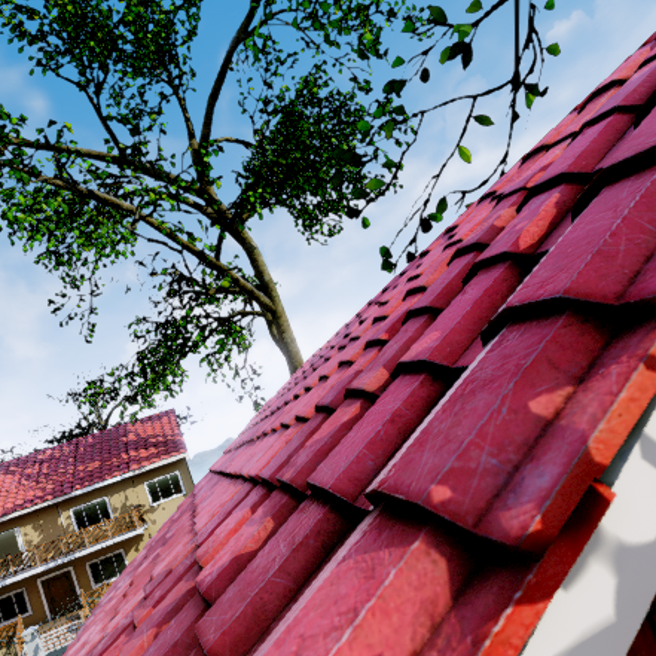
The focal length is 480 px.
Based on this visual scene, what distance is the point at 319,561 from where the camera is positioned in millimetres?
1134

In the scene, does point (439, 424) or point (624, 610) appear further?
point (439, 424)

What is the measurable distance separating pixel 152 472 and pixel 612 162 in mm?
28448

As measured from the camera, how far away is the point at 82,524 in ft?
80.1

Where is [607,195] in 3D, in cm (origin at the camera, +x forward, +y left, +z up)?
(117, -65, 30)

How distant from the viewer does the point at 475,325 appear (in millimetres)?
1468

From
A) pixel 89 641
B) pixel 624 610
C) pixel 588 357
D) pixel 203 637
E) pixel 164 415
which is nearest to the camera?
pixel 624 610

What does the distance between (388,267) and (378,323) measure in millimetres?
2714

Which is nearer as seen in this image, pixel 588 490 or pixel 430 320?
pixel 588 490

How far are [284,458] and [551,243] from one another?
59.2 inches

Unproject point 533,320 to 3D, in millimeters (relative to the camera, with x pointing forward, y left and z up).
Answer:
(984, -414, 9)

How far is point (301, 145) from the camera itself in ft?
60.8

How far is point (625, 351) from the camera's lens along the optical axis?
0.79 m

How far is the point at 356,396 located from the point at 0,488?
3124cm

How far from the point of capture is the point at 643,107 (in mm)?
1498

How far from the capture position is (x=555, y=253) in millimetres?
1097

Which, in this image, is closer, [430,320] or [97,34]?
[430,320]

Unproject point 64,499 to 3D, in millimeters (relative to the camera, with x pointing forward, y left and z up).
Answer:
(24025, 14026, -9165)

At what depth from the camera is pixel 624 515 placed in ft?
2.18

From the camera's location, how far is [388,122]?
18.8 feet

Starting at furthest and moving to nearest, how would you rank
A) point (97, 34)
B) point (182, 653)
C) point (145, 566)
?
point (97, 34) > point (145, 566) > point (182, 653)

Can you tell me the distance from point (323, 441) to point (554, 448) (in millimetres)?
1220

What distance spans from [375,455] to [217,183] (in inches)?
547
